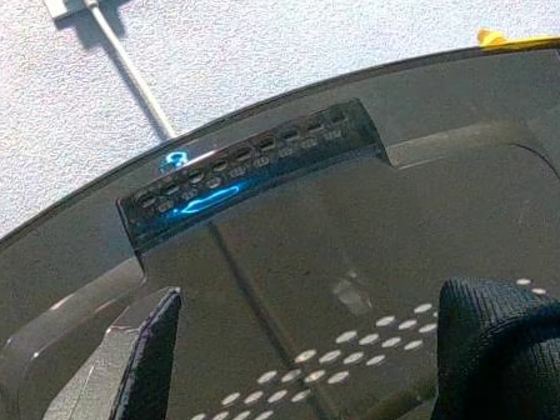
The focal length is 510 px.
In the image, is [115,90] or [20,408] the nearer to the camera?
[20,408]

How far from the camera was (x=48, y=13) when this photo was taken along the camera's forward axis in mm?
449

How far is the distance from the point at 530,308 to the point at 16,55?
1.582ft

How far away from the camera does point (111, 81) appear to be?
447 mm

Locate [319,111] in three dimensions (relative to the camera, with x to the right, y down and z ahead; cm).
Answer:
(2.1, -5.6, 28.8)

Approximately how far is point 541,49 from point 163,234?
0.249m

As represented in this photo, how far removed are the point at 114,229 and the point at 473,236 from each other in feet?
0.668

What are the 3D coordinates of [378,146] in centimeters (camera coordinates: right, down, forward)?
(5.5, -3.6, 29.1)

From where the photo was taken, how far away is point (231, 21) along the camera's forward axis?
0.467 meters

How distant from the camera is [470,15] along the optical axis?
50.0 cm

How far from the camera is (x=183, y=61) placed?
45.6cm

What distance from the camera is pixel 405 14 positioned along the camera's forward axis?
0.491 meters

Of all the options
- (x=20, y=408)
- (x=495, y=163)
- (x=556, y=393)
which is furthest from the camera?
(x=495, y=163)

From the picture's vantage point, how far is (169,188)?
0.898ft

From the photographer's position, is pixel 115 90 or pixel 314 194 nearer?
pixel 314 194

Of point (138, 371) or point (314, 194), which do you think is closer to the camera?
point (138, 371)

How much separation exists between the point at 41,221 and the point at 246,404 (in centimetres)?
15.2

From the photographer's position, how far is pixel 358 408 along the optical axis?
0.280 m

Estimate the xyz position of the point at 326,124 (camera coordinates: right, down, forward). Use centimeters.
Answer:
(2.6, -4.8, 28.7)

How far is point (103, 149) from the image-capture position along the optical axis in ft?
1.441

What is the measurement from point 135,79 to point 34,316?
255 millimetres

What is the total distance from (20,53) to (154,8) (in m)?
0.127

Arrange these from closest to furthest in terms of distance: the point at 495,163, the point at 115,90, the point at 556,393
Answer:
1. the point at 556,393
2. the point at 495,163
3. the point at 115,90
